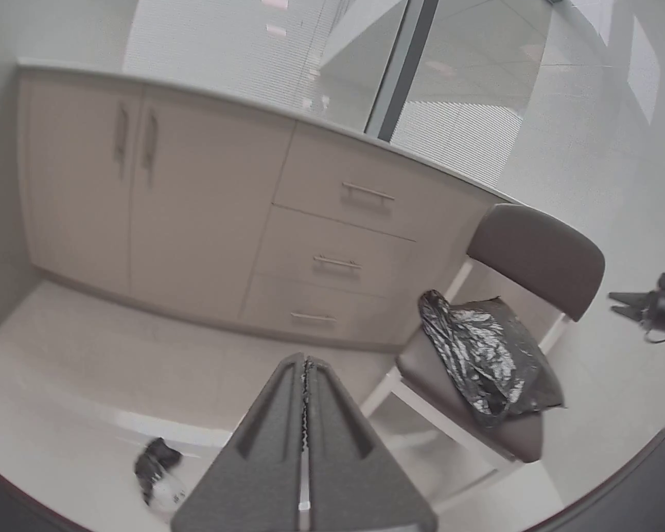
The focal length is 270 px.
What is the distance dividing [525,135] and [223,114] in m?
1.538

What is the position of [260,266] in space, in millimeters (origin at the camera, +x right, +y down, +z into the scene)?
(-206, 5, 753)

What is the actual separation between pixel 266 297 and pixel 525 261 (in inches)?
29.87

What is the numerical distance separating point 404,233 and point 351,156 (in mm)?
291

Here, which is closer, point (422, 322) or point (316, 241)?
point (422, 322)

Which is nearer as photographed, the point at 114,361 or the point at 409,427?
the point at 114,361

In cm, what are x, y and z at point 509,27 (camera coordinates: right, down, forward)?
(94.1, -112.2, 87.0)

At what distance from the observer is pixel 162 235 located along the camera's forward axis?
0.636m

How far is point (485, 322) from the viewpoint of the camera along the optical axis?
64.2 centimetres

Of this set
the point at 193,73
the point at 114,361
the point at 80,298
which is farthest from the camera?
the point at 193,73

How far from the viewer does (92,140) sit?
1.475 feet

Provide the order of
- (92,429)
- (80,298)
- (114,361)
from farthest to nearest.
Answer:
1. (80,298)
2. (114,361)
3. (92,429)

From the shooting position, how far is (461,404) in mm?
466

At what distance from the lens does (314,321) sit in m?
0.921

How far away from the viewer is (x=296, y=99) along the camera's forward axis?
98.0 cm

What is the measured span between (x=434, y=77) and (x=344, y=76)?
0.401 meters

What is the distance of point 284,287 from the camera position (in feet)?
2.667

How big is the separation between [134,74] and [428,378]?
0.901 meters

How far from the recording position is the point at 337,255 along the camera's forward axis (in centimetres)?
78.0

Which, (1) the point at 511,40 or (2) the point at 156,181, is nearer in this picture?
(2) the point at 156,181

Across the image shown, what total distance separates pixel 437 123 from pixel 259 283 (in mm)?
1021

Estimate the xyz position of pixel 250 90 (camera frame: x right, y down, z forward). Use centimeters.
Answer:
(-32.8, -72.1, 91.4)

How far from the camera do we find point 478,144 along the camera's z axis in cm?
117.6
